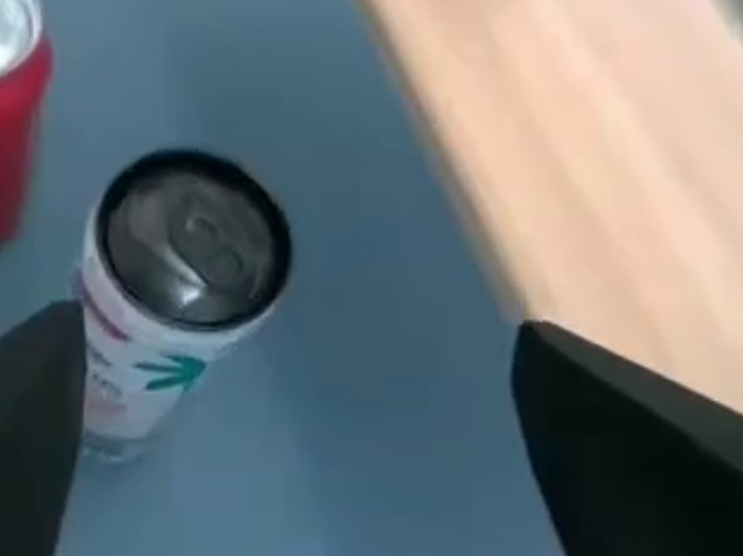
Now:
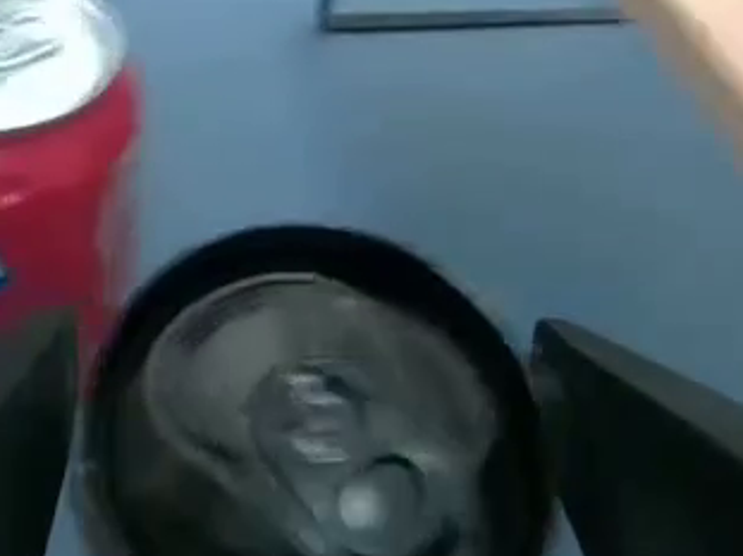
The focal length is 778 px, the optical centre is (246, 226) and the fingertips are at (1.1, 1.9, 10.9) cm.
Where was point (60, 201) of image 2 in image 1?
[9, 121]
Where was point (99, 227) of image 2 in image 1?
[28, 132]
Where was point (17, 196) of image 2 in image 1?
out of view
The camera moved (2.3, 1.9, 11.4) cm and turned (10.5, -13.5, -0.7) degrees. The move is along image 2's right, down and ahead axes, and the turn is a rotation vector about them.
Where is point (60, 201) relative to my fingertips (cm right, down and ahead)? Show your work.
Same point in image 1: (9, 121)
Lens distortion: small
Corrected for the turn = (9, 121) rotated by (-10.5, 13.5, 0.7) degrees = (201, 265)
Disparity in x = 201 - 60 = 141 px
Pixels from centre = 201 - 246 = -45 px
Depth = (focal length * move right - pixels from centre * move ahead) / disparity = (778 * 2.3 - (-45) * 11.4) / 141 = (1789.4 - (-513)) / 141 = 2302.4 / 141 = 16.3 cm
Right of the camera = (x - centre x) * depth / focal length = (60 - 246) * 16.3 / 778 = -3.9 cm
Down from the camera = (y - centre y) * depth / focal length = (201 - 226) * 16.3 / 778 = -0.5 cm
Offset = (right, down, depth) - fingertips = (-3.9, -0.5, 16.3) - (1.1, 1.9, 10.9) = (-5.0, -2.4, 5.4) cm
Would the fingertips close on that exact spot? no
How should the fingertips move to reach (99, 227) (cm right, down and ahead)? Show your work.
Same point in image 1: (28, 132)
Lens distortion: small
Corrected for the turn = (28, 132) rotated by (-10.5, 13.5, 0.7) degrees = (218, 275)
Disparity in x = 218 - 99 = 119 px
Pixels from centre = 218 - 246 = -28 px
Depth = (focal length * move right - pixels from centre * move ahead) / disparity = (778 * 2.3 - (-28) * 11.4) / 119 = (1789.4 - (-319.2)) / 119 = 2108.6 / 119 = 17.7 cm
Right of the camera = (x - centre x) * depth / focal length = (99 - 246) * 17.7 / 778 = -3.3 cm
Down from the camera = (y - centre y) * depth / focal length = (227 - 226) * 17.7 / 778 = 0.0 cm
Offset = (right, down, depth) - fingertips = (-3.3, 0.0, 17.7) - (1.1, 1.9, 10.9) = (-4.4, -1.9, 6.8) cm
Would the fingertips close on that exact spot? no
